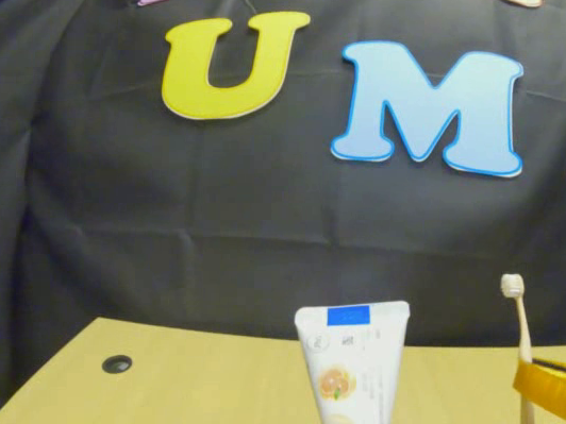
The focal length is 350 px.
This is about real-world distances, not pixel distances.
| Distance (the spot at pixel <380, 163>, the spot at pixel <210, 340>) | 0.55 meters |
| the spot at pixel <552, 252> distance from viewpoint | 0.64 meters |
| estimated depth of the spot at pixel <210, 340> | 0.64 meters |
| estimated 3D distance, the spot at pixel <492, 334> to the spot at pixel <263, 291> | 0.60 meters |
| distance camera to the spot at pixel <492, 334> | 0.69 meters |
